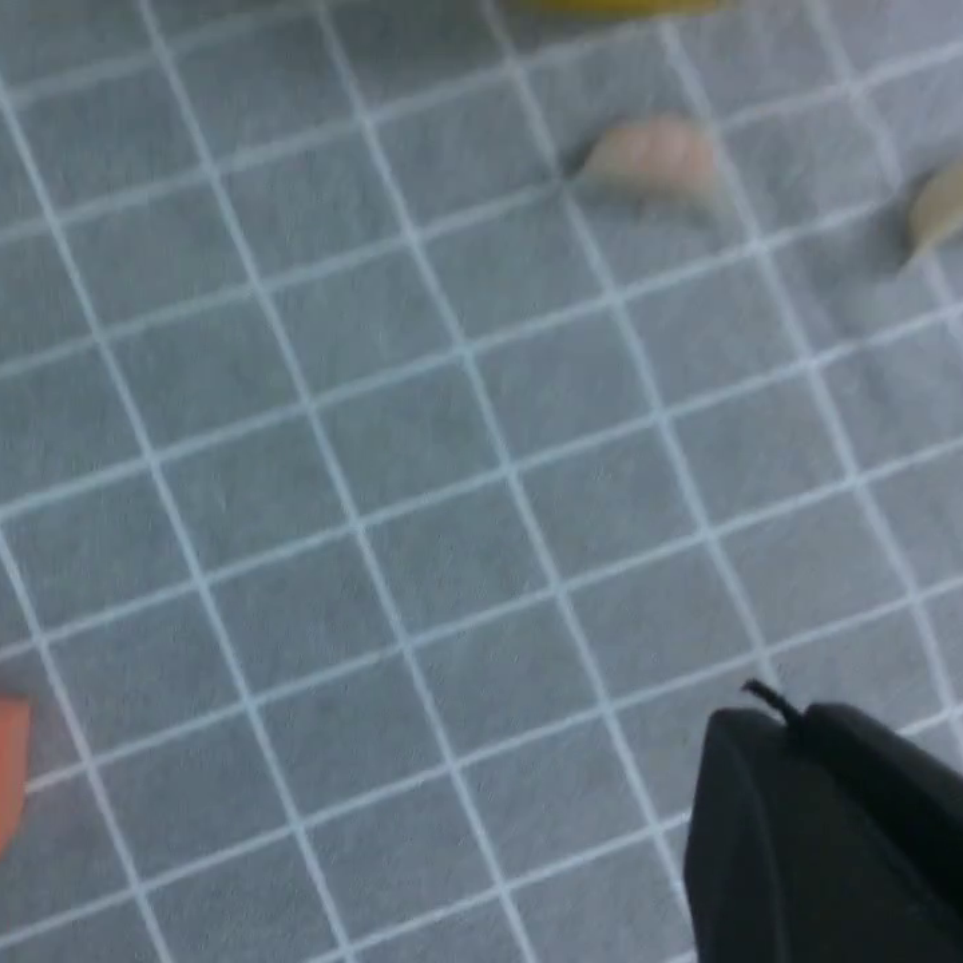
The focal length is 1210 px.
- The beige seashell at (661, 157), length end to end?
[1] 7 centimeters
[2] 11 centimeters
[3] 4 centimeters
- 3
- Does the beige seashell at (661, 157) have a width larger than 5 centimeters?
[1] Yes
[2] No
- 2
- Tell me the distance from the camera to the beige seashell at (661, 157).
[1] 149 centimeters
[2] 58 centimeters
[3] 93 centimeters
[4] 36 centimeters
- 4
